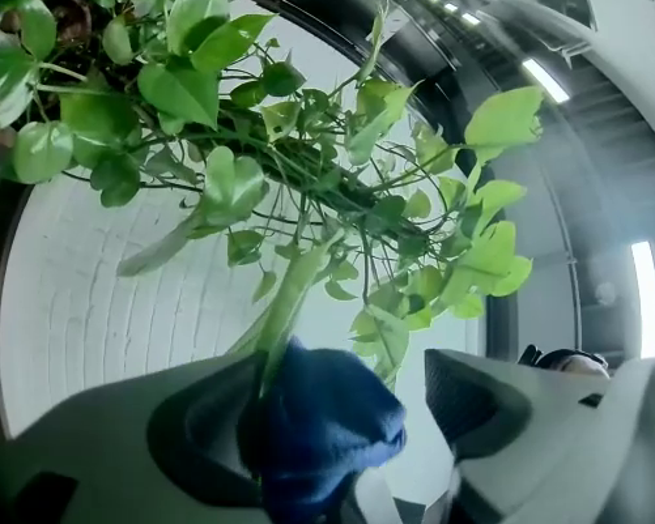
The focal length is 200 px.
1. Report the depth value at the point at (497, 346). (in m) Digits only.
1.569
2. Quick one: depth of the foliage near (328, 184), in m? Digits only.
0.311
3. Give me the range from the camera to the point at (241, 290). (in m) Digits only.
0.621
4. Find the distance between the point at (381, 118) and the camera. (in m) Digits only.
0.187
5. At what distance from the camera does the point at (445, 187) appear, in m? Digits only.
0.471
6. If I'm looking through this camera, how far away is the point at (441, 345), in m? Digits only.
1.158
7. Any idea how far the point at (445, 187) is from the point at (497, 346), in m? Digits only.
2.156
